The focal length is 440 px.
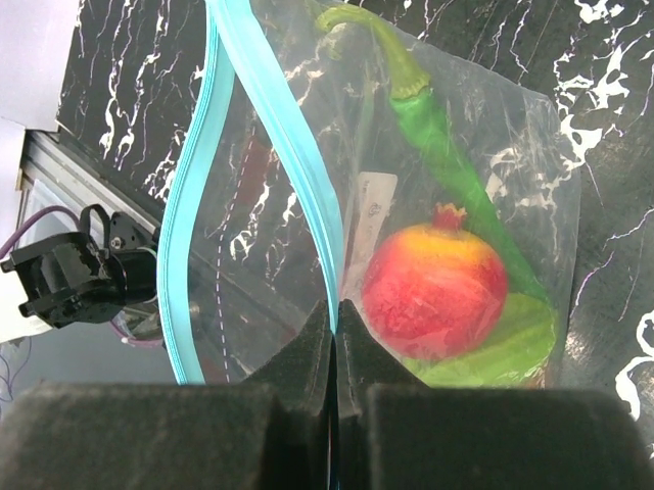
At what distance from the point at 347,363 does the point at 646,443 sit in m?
0.313

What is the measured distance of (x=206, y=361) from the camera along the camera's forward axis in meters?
0.502

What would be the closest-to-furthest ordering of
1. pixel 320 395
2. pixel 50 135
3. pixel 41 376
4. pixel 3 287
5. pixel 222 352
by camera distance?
pixel 320 395 → pixel 3 287 → pixel 222 352 → pixel 50 135 → pixel 41 376

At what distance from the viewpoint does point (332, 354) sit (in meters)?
0.098

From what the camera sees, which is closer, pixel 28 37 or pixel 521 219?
pixel 521 219

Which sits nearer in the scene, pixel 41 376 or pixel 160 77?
pixel 160 77

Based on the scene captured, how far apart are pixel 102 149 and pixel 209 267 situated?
23.3cm

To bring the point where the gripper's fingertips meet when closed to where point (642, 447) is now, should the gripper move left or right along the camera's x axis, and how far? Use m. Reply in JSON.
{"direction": "right", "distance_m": 0.020}

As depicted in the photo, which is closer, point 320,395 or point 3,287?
point 320,395

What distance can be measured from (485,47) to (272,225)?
24.4 centimetres

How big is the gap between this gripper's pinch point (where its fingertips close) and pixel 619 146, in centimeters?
25.0

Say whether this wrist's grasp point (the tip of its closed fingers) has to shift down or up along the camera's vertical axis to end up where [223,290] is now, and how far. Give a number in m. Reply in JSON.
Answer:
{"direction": "down", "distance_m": 0.029}

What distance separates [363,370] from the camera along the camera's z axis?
8.5 centimetres

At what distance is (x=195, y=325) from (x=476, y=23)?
409 mm

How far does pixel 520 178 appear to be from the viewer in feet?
1.048

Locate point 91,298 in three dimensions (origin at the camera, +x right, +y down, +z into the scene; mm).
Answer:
(-221, 50, 421)

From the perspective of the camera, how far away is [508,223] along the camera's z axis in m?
0.327

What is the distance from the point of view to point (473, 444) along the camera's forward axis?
31 mm

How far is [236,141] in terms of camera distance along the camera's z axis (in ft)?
1.502

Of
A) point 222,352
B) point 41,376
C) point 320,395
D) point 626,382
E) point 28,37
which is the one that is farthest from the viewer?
point 41,376

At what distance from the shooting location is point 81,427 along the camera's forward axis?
32 millimetres

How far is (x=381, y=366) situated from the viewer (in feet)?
0.287

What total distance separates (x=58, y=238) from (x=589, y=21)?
1.542 feet

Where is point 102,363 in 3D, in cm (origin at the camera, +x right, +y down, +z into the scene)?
(-30.8, 16.4, 61.3)

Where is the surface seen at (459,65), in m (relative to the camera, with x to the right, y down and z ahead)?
(0.101, -0.137, 0.335)

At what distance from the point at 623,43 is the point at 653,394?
23.3 cm

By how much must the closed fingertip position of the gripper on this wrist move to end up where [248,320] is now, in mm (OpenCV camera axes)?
(-85, 59, 321)
